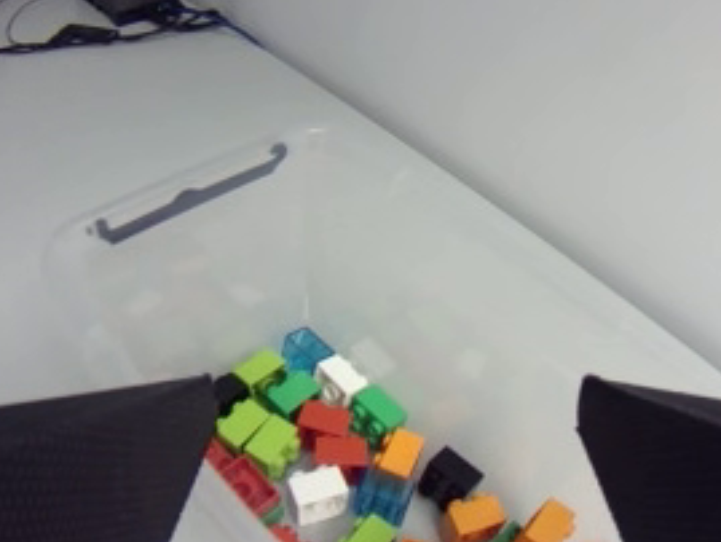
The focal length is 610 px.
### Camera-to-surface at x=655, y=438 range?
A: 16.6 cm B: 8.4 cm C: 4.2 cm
B

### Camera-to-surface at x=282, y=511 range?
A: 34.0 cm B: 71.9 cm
A

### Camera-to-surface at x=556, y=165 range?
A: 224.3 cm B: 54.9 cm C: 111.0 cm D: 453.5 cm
B

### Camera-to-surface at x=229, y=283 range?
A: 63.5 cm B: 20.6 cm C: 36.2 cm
C

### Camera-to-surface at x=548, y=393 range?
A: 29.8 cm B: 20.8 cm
A

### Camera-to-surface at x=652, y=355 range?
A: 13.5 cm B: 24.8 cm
B

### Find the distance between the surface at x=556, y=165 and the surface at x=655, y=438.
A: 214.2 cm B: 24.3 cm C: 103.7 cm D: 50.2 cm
D

